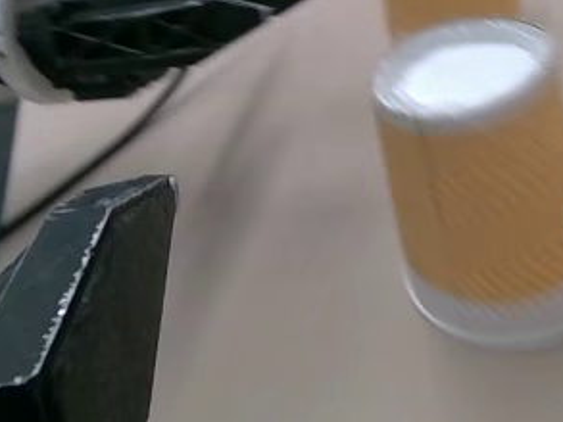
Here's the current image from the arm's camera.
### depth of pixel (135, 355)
roughly 8.3 centimetres

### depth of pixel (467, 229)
roughly 23.1 centimetres

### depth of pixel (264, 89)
roughly 41.2 centimetres

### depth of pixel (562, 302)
roughly 23.8 centimetres

